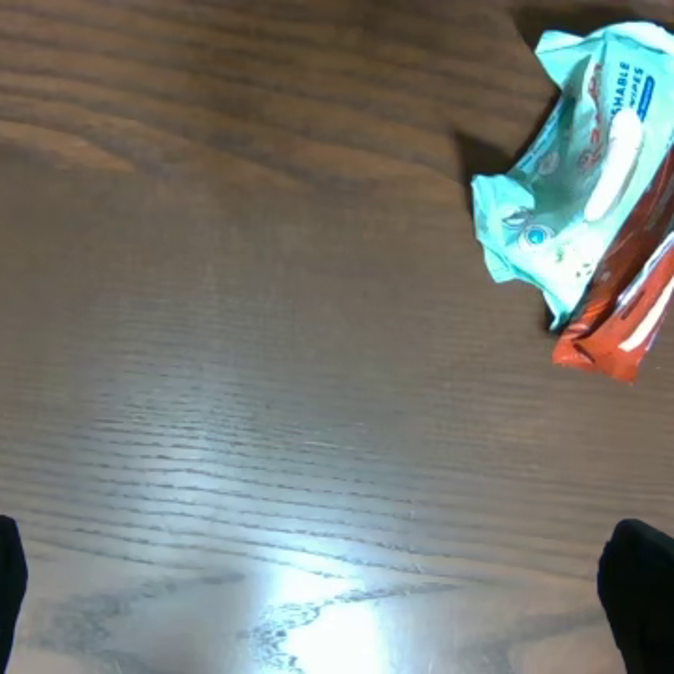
What does the arm have to do, in the gripper's frame, to bring its fingertips to the packet near x=633, y=73? Right by 123 millimetres, up by 62 millimetres, forward by 177 millimetres.
